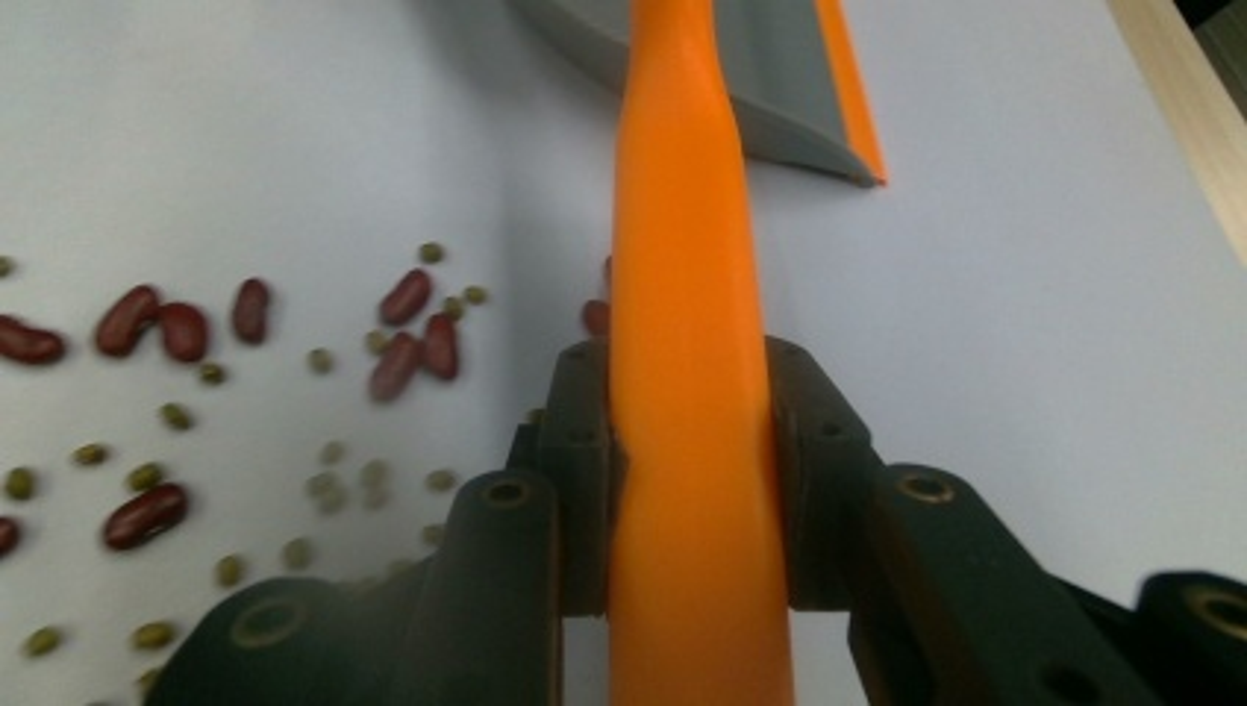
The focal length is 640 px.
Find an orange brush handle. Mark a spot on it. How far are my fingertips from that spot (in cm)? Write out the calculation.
Where the fingertips would meet: pixel (673, 389), depth ≈ 11.2 cm
Orange brush handle: pixel (698, 595), depth ≈ 7.4 cm
Forward = object depth - fingertip depth = 7.4 - 11.2 = -3.8 cm
Right of the fingertips ≈ 0.0 cm
Down from the fingertips ≈ 2.2 cm
Distance = √(forward² + right² + down²) = √((-3.8)² + 0.0² + 2.2²) = 4.4 cm
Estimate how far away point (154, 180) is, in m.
0.148
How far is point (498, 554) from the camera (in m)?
0.060
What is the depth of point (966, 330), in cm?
19.0
